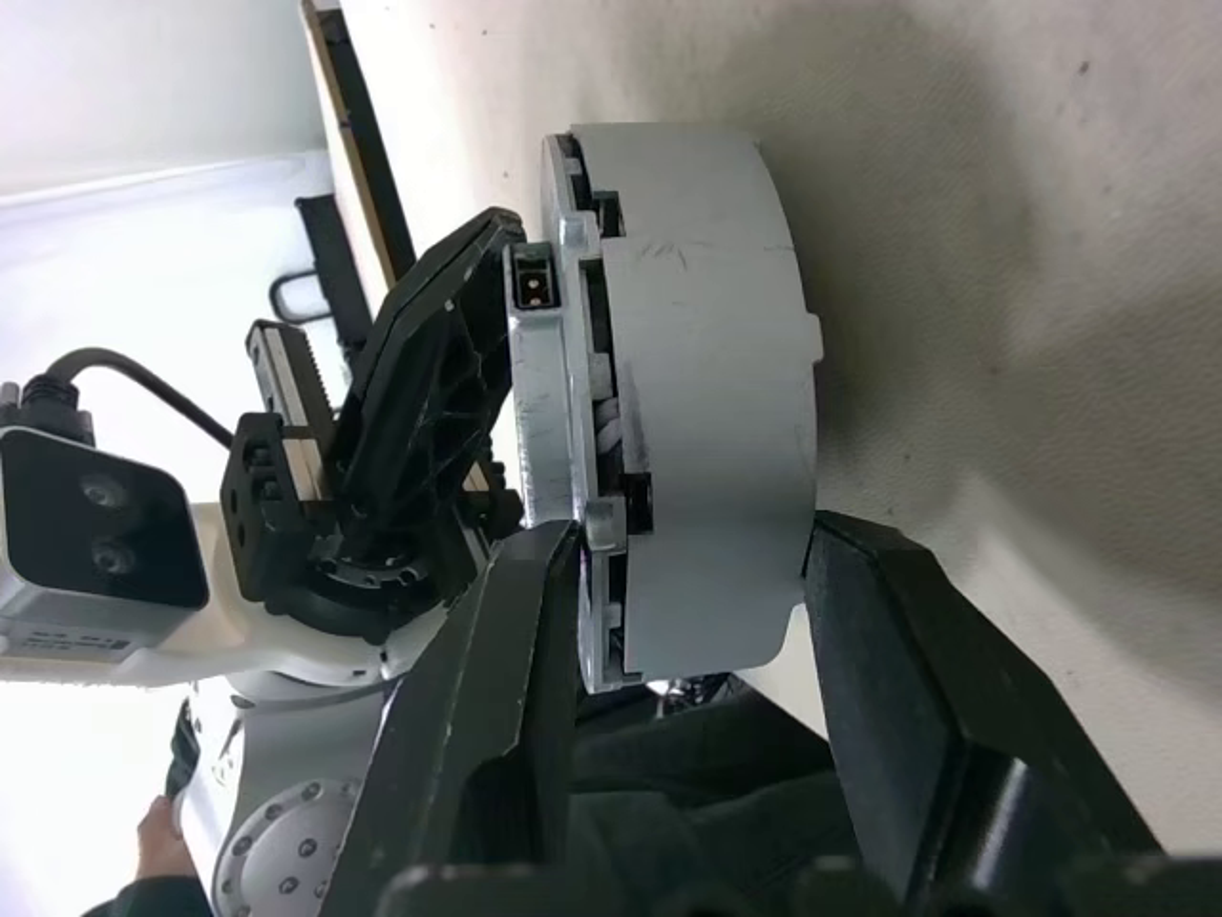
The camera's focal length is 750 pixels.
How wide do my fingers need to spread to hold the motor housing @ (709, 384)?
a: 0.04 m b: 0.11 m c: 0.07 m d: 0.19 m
a
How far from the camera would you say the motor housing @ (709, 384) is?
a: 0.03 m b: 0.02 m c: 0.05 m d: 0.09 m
d
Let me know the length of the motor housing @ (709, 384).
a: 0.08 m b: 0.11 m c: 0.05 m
a
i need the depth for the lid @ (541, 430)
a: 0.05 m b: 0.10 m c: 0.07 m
b
